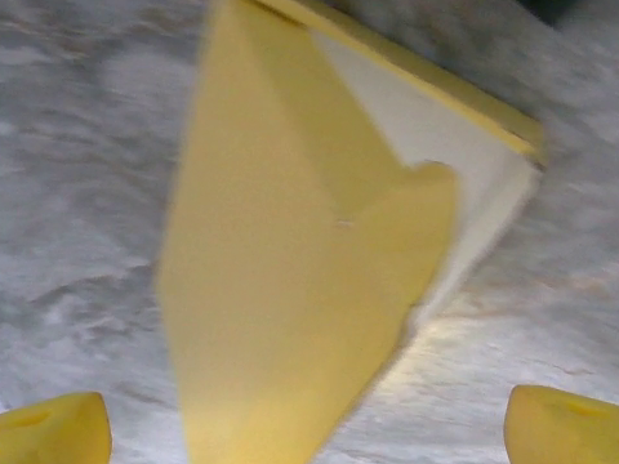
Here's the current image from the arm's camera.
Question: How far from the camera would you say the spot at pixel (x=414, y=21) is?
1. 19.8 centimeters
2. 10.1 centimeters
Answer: 1

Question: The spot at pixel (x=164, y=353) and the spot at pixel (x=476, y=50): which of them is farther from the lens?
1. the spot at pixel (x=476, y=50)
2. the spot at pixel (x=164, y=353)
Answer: 2

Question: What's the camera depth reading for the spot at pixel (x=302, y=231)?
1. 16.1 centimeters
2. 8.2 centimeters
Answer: 1

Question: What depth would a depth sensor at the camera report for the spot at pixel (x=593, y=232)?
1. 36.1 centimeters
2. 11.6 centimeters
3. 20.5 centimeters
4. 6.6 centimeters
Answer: 3

